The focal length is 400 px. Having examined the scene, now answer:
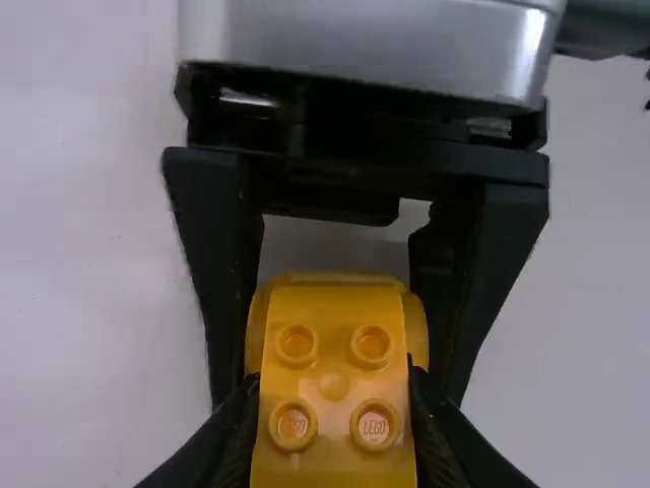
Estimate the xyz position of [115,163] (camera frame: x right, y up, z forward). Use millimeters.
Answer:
(-103, 40, 185)

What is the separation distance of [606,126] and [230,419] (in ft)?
0.84

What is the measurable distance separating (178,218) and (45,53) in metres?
0.21

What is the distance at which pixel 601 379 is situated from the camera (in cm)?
14.9

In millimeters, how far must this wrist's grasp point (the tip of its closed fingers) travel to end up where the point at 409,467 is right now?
25

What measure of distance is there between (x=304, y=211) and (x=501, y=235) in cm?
6.1

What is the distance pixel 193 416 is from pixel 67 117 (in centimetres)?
16.4

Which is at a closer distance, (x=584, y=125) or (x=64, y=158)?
(x=64, y=158)

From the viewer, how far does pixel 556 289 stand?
168mm

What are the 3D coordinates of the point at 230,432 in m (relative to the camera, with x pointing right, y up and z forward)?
(-0.017, -0.030, 0.065)

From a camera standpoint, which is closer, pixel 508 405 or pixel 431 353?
pixel 431 353

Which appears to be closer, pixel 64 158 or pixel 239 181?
pixel 239 181

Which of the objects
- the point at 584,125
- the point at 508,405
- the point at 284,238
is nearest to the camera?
the point at 508,405

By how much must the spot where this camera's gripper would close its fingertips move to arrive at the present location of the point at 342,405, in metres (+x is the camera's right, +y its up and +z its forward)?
(0.001, 0.002, -0.014)

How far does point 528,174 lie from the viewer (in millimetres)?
95

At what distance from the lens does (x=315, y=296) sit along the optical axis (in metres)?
0.09

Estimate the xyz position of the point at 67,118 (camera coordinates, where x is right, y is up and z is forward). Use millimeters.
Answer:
(-134, 65, 197)

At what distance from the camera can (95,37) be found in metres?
0.23

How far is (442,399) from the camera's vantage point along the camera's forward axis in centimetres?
7.5

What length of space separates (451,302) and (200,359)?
0.09 meters

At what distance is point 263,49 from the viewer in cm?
5.2

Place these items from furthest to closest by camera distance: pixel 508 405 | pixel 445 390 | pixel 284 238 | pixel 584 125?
pixel 584 125 → pixel 284 238 → pixel 508 405 → pixel 445 390

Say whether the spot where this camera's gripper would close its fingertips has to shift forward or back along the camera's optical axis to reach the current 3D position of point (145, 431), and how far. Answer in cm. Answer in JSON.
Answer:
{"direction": "forward", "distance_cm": 3.4}

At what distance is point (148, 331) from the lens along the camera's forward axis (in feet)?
0.48

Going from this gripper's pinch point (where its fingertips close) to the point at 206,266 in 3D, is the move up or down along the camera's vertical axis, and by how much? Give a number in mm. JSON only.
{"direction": "up", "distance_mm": 30}

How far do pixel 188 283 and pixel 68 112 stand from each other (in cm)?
12.1

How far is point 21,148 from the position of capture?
0.19 metres
